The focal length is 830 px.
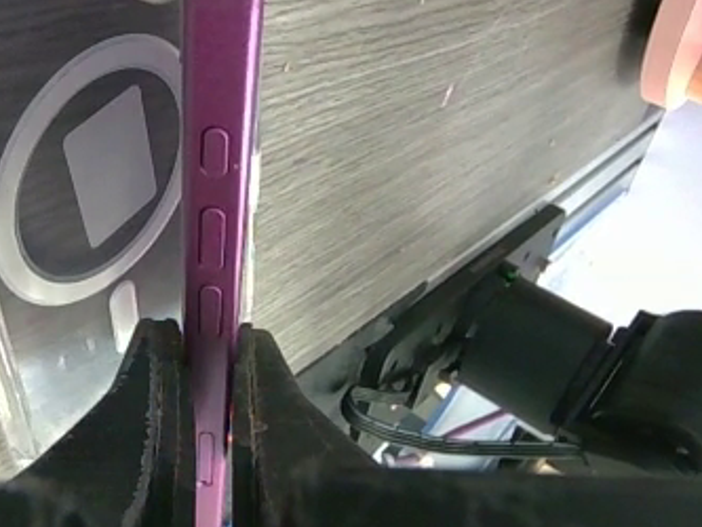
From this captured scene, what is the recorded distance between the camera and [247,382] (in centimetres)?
11.0

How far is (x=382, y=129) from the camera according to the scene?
259 mm

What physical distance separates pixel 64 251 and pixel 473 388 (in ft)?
0.98

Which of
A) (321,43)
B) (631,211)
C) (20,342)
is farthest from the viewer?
(631,211)

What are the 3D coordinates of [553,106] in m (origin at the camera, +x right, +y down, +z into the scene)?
(0.094, -0.074, 0.406)

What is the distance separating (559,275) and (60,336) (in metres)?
0.50

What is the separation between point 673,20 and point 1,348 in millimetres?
375

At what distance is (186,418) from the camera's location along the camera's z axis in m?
0.10

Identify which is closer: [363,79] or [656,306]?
[363,79]

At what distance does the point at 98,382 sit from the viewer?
0.635ft

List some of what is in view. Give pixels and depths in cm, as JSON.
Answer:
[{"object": "purple phone", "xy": [237, 51], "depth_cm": 8.7}]

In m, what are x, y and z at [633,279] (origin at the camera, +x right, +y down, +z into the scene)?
(0.231, 0.013, 0.728)

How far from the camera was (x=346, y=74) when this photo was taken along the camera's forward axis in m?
0.22

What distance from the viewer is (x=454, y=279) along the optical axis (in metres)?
0.40

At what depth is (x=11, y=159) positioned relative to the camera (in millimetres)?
137

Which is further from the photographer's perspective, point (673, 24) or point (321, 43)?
point (673, 24)

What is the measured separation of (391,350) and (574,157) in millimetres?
205

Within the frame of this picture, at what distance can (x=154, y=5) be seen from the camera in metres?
0.15
